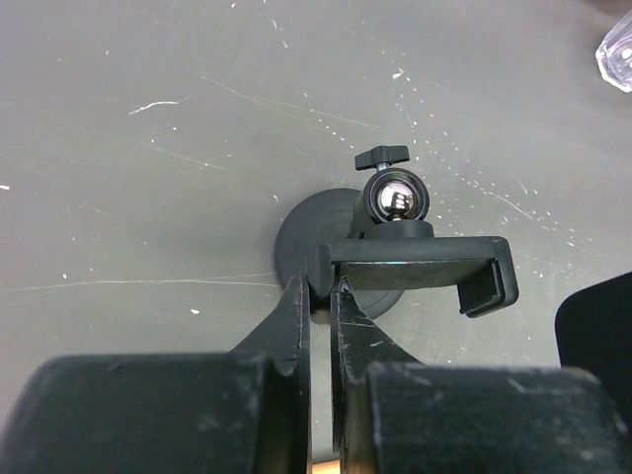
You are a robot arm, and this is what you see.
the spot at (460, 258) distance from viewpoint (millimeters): 133
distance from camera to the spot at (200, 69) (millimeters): 340
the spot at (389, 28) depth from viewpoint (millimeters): 361
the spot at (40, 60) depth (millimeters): 330
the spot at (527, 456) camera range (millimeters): 29
